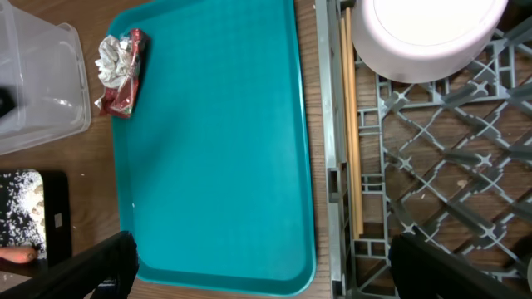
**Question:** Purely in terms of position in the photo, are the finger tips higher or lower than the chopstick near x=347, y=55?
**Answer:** lower

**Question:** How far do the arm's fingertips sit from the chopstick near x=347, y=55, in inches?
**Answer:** 9.6 in

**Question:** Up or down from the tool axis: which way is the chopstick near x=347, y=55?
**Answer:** up

